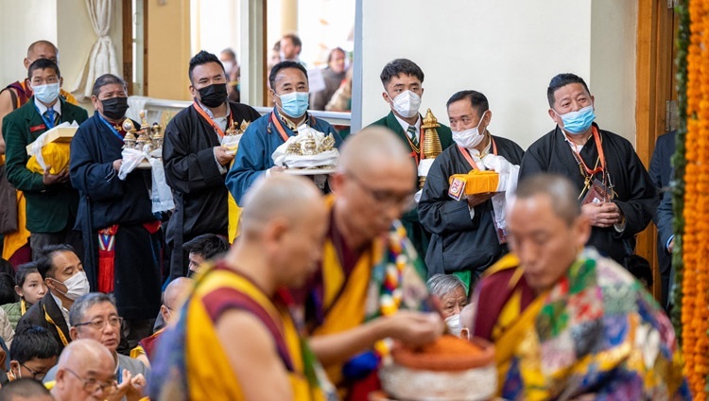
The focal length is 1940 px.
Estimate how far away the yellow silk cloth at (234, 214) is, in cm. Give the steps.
Opposite edges: (231, 193), (231, 244)
True size: about 33.2 cm
Apparent size = 244 - 193 = 51 px
Depth = focal length * true size / apparent size = 1940 * 33.2 / 51 = 1262.9 cm
